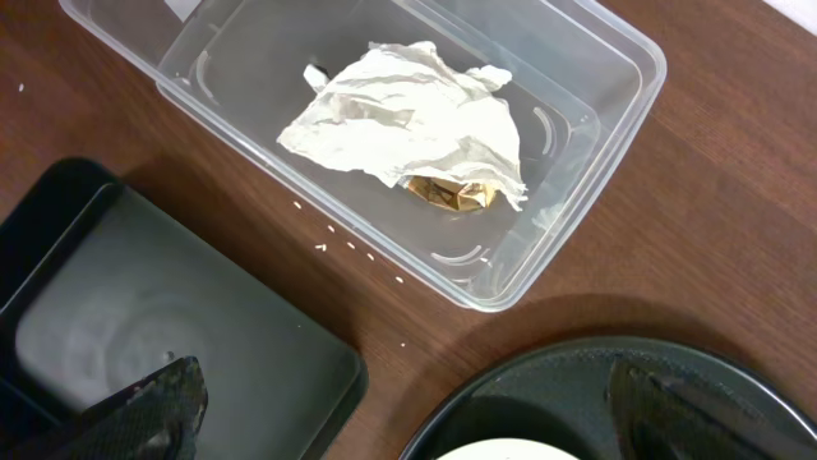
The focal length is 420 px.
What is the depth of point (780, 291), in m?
0.328
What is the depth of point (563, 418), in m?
0.310
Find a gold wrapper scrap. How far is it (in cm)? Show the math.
Location: (457, 197)
Opposite edges: (408, 189), (492, 200)
Size in the image = √((492 − 408)² + (200 − 189)²) = 85 px
Real size ≈ 6.1 cm
Distance from the camera = focal length × real size / size in the image = 420 × 6.1 / 85 = 30.1 cm
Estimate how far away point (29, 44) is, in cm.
34.7
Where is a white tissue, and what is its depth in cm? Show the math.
Location: (404, 119)
Opposite edges: (316, 96), (517, 134)
Size in the image = √((517 − 316)² + (134 − 96)²) = 205 px
Real size ≈ 14.8 cm
Distance from the camera = focal length × real size / size in the image = 420 × 14.8 / 205 = 30.3 cm
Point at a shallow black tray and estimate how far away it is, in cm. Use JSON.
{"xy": [534, 400], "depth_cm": 31.1}
